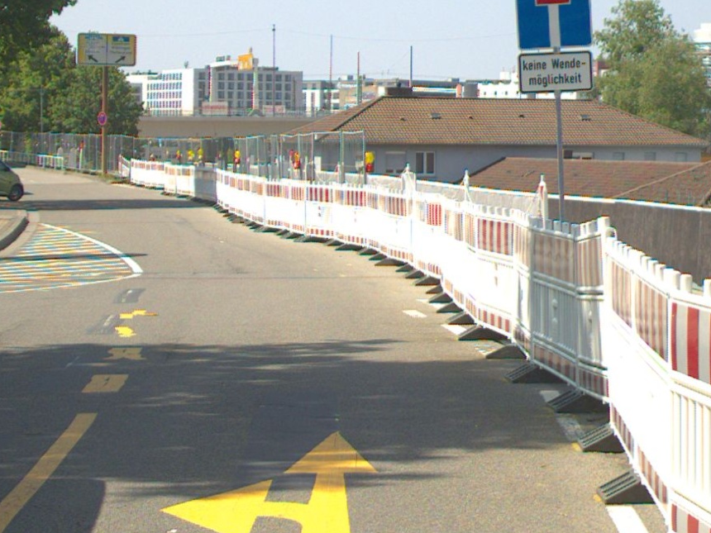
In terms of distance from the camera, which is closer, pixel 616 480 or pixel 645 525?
pixel 645 525

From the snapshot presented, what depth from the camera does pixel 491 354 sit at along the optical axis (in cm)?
2218

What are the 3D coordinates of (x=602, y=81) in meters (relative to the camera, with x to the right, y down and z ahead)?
(1.96, -1.46, 22.41)

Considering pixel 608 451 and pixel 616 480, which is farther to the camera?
pixel 608 451

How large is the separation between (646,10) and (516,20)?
1.04 meters

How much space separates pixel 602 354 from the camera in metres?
17.0

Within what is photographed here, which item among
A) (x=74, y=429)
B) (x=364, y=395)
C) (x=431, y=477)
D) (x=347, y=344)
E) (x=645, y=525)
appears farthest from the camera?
(x=347, y=344)

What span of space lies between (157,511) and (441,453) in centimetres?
252

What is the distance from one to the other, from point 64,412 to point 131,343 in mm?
6299

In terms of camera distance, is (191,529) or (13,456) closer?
(191,529)

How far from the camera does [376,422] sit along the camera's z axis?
16584mm

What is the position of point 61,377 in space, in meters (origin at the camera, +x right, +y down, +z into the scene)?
(-2.08, 0.78, 20.16)

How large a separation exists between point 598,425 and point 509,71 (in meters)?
6.56

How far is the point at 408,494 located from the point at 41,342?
1115 cm

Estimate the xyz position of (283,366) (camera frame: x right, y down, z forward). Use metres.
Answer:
(-0.53, 0.73, 20.83)

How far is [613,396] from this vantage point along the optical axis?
16141mm

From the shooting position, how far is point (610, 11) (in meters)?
22.3

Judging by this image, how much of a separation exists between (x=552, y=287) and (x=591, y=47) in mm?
3680

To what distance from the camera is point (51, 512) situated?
12.8 meters

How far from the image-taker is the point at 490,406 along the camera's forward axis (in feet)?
57.5

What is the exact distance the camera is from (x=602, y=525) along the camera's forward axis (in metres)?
12.0

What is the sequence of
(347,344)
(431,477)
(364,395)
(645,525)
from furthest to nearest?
(347,344) → (364,395) → (431,477) → (645,525)

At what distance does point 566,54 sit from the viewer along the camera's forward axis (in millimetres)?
22440
